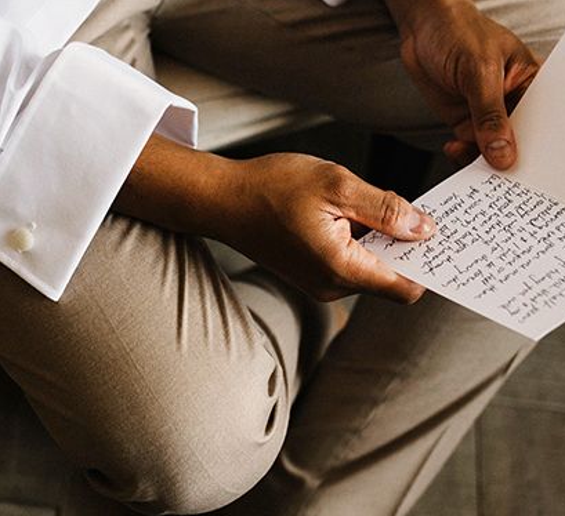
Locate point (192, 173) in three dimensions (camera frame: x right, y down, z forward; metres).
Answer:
(-0.06, -0.06, 0.79)

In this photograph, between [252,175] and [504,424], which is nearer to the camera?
[252,175]

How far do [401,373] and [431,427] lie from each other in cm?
6

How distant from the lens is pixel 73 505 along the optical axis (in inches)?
44.8

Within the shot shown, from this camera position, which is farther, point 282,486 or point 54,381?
point 282,486

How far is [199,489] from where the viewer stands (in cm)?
84

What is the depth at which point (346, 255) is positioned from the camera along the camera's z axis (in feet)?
2.38

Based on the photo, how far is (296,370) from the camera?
3.26ft

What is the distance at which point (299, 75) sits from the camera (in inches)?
38.8

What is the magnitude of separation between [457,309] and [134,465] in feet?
0.97

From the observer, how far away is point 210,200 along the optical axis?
0.78m

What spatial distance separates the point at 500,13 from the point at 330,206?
0.32m

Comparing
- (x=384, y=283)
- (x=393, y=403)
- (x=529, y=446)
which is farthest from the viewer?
(x=529, y=446)

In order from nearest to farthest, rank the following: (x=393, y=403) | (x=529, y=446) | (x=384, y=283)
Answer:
(x=384, y=283) → (x=393, y=403) → (x=529, y=446)

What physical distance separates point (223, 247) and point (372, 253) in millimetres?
511

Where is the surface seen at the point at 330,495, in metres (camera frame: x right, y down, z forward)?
(0.04, 0.22, 0.99)

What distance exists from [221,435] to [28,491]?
408 mm

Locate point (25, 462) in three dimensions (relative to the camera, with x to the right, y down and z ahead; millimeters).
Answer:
(-270, 216, 1164)

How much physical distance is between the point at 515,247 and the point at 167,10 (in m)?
0.42

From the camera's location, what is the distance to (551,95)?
2.58 ft

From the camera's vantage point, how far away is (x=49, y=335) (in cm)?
78

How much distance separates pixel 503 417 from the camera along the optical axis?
4.08 ft
